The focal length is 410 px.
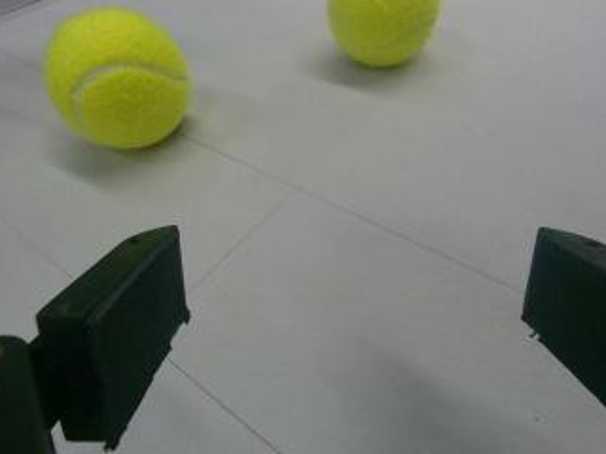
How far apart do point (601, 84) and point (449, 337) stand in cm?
19.5

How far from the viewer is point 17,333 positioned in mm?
157

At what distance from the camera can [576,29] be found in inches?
10.95

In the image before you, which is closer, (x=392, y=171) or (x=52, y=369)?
(x=52, y=369)

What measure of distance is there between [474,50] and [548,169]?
4.76 inches

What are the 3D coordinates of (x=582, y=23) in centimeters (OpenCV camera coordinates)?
(19.8, -14.4, 28.3)

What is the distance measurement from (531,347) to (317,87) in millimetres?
186

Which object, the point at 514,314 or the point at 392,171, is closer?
the point at 514,314

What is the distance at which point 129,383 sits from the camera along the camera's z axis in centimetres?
6.9

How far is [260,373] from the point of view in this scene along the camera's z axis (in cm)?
13.8

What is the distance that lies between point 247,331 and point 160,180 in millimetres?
100

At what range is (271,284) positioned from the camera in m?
0.161

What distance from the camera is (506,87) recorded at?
236mm

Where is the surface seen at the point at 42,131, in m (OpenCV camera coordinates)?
(-0.154, -0.057, 0.248)

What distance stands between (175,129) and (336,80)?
103mm

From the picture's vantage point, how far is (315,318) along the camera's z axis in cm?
14.9

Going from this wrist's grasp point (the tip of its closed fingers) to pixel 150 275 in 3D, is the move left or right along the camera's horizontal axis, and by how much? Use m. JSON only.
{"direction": "left", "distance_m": 0.039}

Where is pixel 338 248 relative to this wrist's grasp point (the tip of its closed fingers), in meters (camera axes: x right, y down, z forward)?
(0.002, 0.003, 0.058)

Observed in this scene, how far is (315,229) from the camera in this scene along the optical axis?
0.583 feet

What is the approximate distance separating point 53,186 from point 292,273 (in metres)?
0.139

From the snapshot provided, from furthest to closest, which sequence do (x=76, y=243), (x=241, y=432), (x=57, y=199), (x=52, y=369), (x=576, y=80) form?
(x=576, y=80) > (x=57, y=199) > (x=76, y=243) > (x=241, y=432) > (x=52, y=369)

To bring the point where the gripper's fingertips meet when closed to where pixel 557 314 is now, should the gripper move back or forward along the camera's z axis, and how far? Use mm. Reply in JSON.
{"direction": "back", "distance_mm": 31}

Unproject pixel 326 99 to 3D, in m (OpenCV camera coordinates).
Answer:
(0.014, -0.076, 0.244)

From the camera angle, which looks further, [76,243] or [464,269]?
[76,243]

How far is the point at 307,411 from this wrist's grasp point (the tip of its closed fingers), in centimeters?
5.5

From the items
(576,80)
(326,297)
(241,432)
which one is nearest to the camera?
(241,432)

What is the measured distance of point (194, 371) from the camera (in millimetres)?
141
